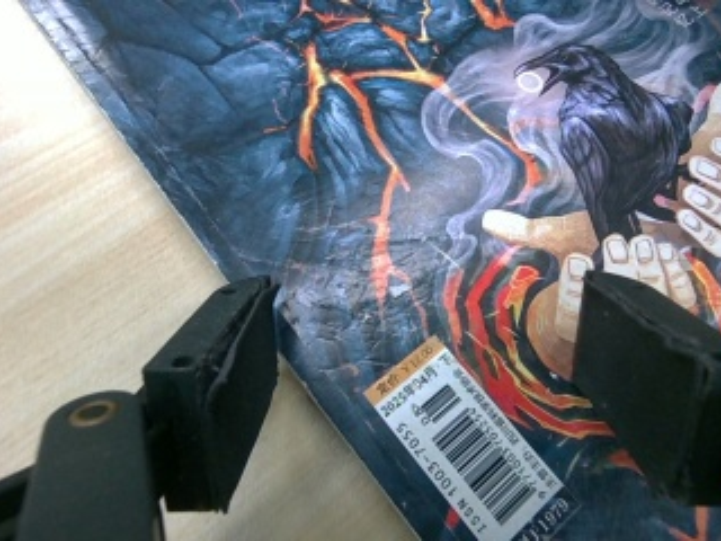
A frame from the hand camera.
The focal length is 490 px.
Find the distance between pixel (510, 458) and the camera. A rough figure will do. The camera sees pixel (510, 458) at a depth of 9cm.
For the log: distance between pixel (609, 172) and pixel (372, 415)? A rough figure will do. The vector from pixel (609, 172) to pixel (372, 415) has a length of 8cm.
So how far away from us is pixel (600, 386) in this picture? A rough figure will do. Seen from the camera, pixel (600, 386) lies at a depth of 8cm.
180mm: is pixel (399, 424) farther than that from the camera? No
